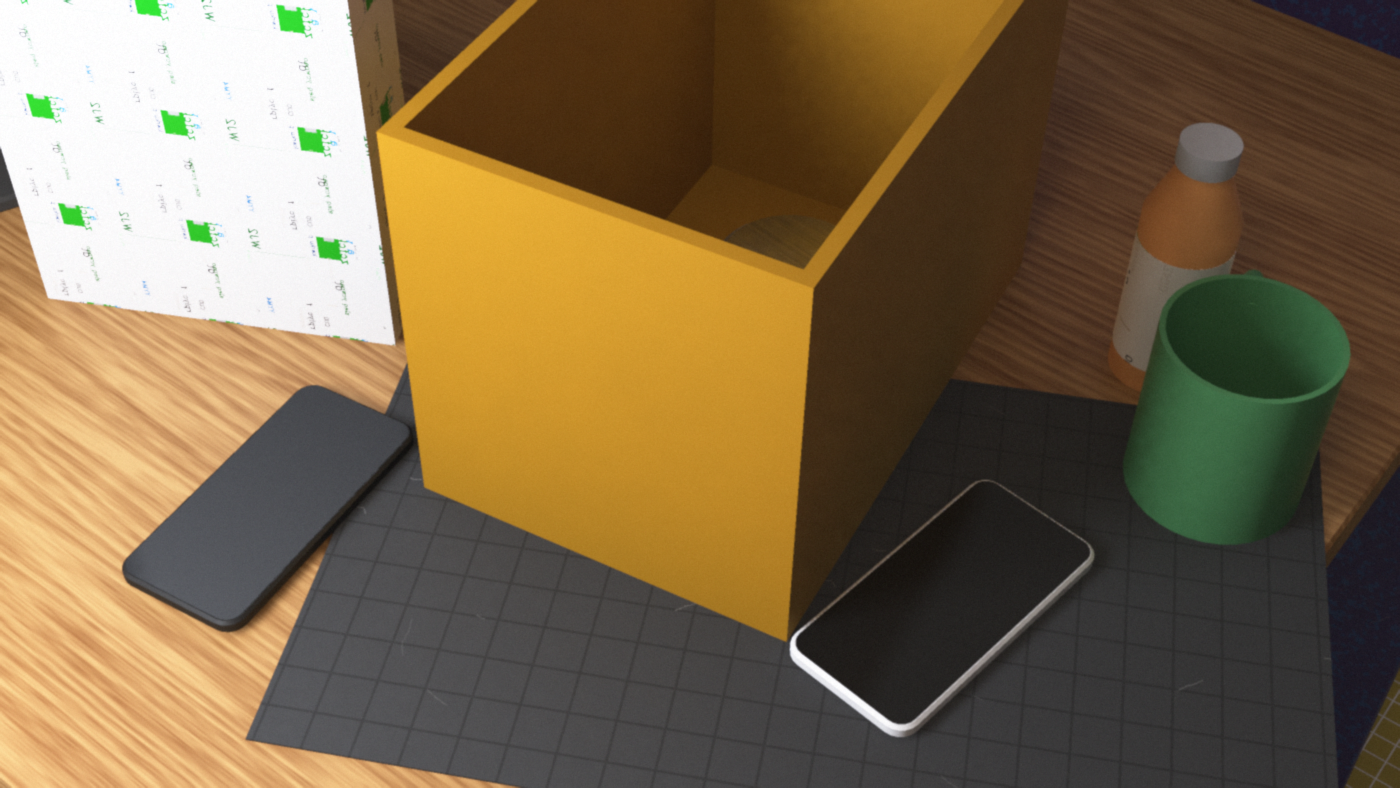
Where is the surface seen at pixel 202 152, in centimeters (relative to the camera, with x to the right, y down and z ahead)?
(-24.6, -12.0, 93.6)

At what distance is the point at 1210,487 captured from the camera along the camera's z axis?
893 mm

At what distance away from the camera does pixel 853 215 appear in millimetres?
747

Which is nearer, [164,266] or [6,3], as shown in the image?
[6,3]

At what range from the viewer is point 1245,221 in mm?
1092

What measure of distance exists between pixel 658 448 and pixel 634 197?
241 mm

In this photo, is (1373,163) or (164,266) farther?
(1373,163)

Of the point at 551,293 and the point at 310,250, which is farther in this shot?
the point at 310,250

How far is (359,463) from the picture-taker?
93.7 cm

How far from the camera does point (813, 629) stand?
868 millimetres

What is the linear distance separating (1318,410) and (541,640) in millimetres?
371

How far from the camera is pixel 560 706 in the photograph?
33.31 inches

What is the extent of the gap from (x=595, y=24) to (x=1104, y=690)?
39.4 centimetres

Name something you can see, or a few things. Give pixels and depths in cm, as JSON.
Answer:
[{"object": "mug", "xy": [1224, 438], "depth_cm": 86.9}, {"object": "phone", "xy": [267, 508], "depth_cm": 91.5}]

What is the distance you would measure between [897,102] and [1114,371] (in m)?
0.185

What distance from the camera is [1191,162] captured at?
899 millimetres

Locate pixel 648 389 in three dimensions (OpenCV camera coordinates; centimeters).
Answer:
(-2.2, -0.2, 80.3)

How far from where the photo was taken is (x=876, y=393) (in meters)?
0.863
